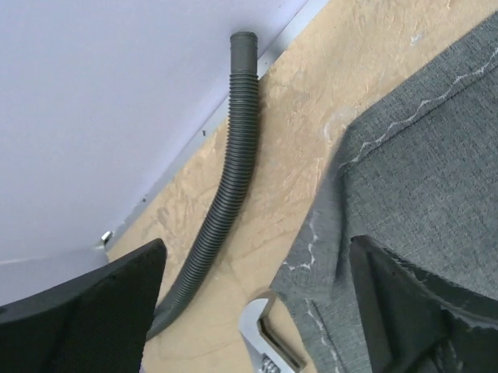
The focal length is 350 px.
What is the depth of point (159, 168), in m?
0.398
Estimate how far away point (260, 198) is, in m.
0.300
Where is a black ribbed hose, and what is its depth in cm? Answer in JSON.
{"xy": [229, 182], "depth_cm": 29.4}
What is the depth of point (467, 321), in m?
0.066
